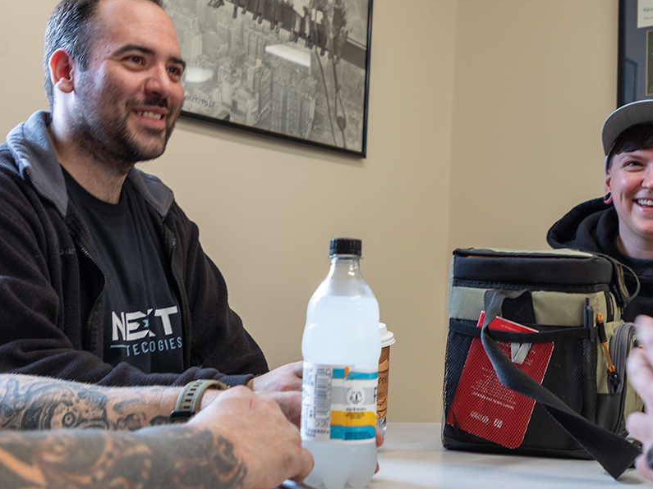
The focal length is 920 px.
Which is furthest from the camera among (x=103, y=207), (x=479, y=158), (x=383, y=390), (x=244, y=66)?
(x=479, y=158)

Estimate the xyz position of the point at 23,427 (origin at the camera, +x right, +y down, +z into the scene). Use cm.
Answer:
(-38, 23, 122)

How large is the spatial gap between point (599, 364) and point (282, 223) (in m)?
1.63

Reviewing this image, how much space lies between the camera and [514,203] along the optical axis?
10.9 feet

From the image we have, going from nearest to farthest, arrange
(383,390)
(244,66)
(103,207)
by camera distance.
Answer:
(383,390), (103,207), (244,66)

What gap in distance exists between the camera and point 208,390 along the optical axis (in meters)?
1.34

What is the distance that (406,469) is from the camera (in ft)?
4.00

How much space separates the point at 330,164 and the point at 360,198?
0.62 feet

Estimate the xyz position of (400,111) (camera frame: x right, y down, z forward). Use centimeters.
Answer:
(28, -49, 336)

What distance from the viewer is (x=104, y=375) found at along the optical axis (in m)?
1.58

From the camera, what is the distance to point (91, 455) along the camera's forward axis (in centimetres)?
80

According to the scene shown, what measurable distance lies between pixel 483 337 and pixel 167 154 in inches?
55.1

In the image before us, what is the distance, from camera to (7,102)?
2238 mm

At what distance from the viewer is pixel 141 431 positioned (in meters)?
0.89

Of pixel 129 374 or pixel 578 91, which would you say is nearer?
pixel 129 374

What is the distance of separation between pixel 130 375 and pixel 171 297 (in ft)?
1.53

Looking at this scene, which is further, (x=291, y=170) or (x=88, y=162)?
(x=291, y=170)

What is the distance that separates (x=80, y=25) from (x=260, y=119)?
2.58 ft

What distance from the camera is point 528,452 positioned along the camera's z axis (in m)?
1.39

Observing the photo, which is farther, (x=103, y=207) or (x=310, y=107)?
(x=310, y=107)

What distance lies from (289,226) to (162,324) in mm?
988

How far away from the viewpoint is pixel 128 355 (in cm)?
188

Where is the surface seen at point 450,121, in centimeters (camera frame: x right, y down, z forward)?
(49, -48, 357)
